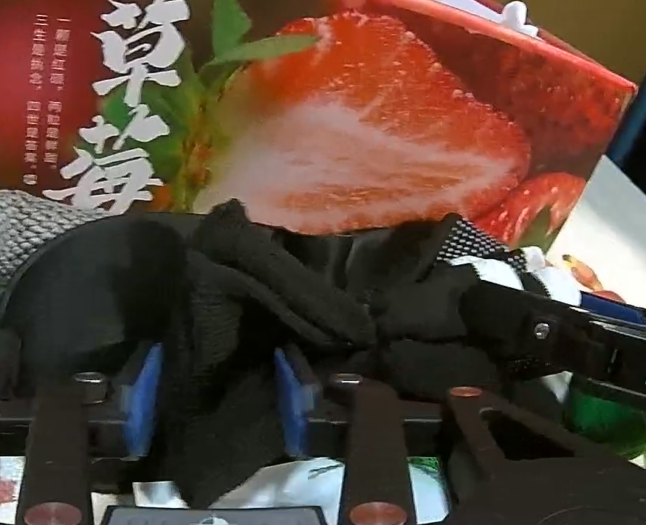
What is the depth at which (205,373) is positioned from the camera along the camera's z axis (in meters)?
0.144

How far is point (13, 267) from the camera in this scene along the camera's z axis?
0.159 m

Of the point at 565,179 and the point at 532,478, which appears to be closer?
the point at 532,478

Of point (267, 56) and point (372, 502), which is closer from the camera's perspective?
point (372, 502)

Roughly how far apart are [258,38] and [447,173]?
0.365 feet

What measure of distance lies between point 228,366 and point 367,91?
4.61 inches

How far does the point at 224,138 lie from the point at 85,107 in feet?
0.171

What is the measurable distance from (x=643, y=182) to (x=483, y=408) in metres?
0.817

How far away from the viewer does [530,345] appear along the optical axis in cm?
16.1

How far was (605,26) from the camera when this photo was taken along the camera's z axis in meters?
0.717

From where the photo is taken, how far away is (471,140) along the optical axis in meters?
0.238

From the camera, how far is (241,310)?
15.0cm

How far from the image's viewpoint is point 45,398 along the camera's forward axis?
3.47 inches

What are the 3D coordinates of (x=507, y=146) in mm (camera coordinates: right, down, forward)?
(90, -53, 249)

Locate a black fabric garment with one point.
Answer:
[181,285]

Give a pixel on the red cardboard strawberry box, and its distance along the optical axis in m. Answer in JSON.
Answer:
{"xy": [299, 109], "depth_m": 0.199}

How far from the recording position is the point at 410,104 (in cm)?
21.4

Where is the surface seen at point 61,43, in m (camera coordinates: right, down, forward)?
(-0.082, -0.070, 0.152)
